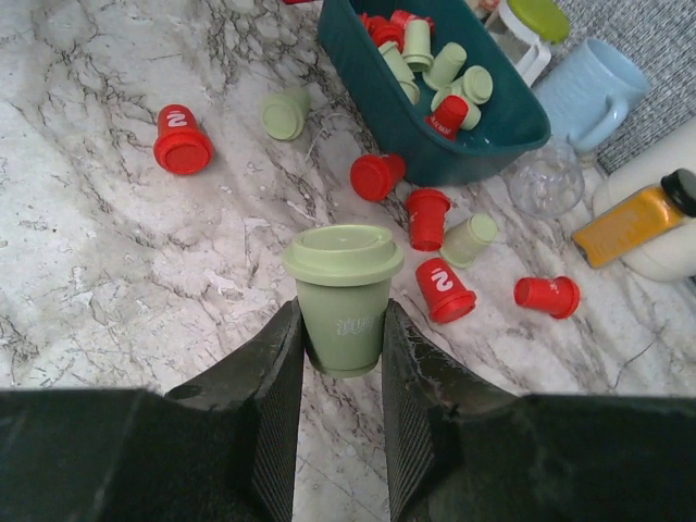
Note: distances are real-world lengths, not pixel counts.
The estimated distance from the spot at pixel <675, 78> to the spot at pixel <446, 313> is 45.1 cm.
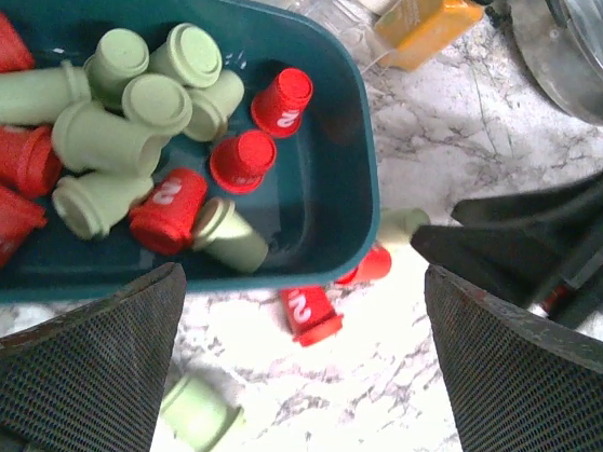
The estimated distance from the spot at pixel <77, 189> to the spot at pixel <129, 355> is 13.2 cm.
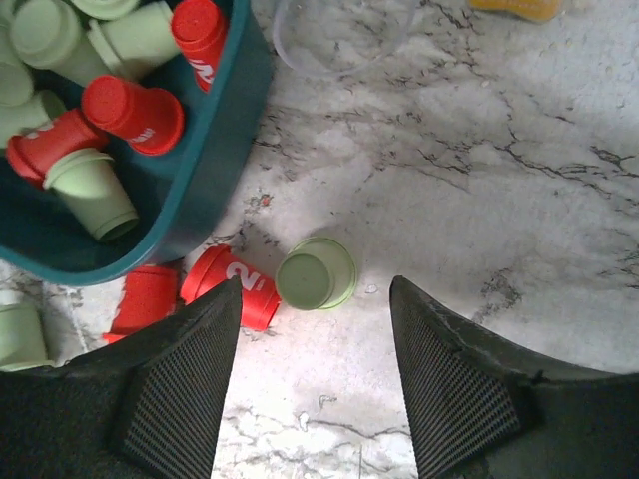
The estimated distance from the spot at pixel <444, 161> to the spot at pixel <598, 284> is 8.8 cm.
